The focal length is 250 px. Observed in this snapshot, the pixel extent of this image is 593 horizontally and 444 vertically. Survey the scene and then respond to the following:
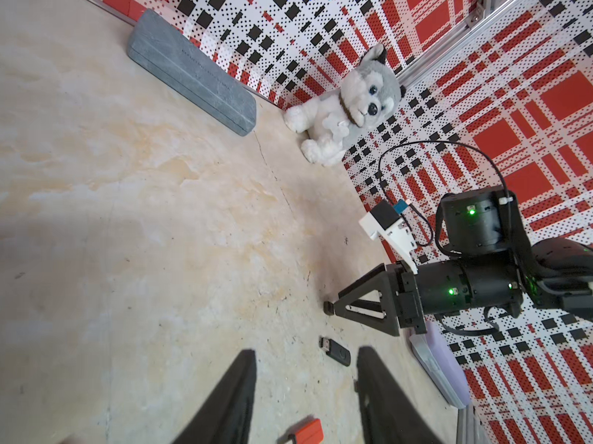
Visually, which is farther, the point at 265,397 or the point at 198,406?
the point at 265,397

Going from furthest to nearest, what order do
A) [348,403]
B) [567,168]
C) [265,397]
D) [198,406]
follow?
[567,168] → [348,403] → [265,397] → [198,406]

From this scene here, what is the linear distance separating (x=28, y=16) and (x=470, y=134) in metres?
0.770

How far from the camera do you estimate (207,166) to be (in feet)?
0.993

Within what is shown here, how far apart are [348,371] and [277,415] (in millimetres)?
131

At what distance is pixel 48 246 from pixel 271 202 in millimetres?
240

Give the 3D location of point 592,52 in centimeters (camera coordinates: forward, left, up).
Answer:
(48.3, -60.6, 32.5)

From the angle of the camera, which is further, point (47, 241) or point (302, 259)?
point (302, 259)

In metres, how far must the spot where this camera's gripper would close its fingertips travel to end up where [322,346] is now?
0.228

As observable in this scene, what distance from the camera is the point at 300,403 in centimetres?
25.0

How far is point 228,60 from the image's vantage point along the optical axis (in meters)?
0.470

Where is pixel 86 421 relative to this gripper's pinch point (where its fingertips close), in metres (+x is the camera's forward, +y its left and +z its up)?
(0.048, 0.120, -0.054)

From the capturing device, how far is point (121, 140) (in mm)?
235

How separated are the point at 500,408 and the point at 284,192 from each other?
0.714 metres

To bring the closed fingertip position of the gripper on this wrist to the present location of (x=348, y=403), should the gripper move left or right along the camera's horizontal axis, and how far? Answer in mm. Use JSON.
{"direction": "right", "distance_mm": 59}

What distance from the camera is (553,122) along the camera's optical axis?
0.518 meters

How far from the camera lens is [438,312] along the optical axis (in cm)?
29.1

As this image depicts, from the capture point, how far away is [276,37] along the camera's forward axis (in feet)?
1.529

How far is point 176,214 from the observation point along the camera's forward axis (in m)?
0.244

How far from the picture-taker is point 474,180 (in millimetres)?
603

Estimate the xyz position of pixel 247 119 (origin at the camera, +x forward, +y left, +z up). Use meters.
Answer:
(0.358, 0.069, 0.138)

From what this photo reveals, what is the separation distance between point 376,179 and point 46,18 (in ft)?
2.285

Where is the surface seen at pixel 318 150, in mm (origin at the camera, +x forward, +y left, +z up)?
(520, -47, 140)

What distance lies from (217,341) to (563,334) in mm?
723

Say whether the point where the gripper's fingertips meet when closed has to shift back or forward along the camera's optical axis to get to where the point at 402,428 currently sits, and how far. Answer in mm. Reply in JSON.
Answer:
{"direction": "back", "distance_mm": 37}

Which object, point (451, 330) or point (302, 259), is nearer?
point (302, 259)

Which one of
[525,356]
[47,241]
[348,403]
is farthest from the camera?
[525,356]
